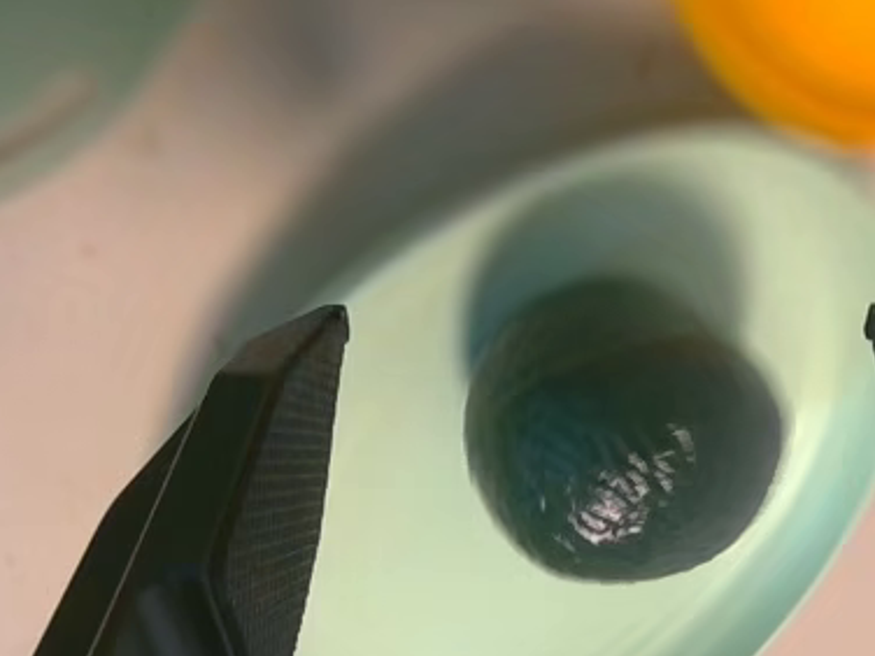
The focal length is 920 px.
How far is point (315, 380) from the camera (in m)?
0.113
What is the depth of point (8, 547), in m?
0.166
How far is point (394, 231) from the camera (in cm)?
17.2
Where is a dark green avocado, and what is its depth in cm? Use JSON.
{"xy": [620, 438], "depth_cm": 16.6}
